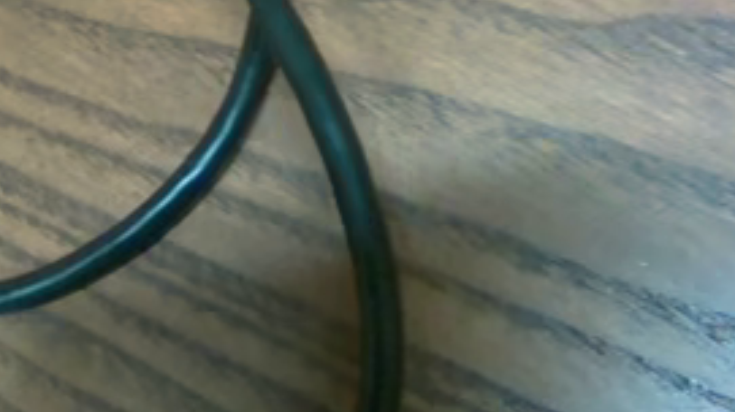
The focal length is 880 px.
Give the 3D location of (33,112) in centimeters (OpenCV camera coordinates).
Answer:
(-5.0, -1.4, 12.5)

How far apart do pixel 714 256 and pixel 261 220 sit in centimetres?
5.3

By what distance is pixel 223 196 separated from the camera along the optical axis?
11.8cm

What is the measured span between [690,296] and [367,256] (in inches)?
1.43

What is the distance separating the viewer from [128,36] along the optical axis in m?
0.13

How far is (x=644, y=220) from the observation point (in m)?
0.11

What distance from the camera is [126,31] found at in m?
0.13

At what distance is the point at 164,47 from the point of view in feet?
0.41

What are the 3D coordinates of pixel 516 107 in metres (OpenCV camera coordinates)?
(0.018, -0.013, 0.117)

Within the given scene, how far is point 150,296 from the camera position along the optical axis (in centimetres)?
11.5

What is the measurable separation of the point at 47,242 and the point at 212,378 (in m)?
0.03

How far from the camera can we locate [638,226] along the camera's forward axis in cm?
11.2

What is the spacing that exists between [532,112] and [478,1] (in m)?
0.02

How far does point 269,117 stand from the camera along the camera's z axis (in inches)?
4.73

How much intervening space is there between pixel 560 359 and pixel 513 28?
0.04 meters

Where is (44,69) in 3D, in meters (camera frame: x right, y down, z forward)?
(-0.049, -0.021, 0.126)

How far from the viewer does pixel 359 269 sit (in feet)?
0.36

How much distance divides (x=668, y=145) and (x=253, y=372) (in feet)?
0.19
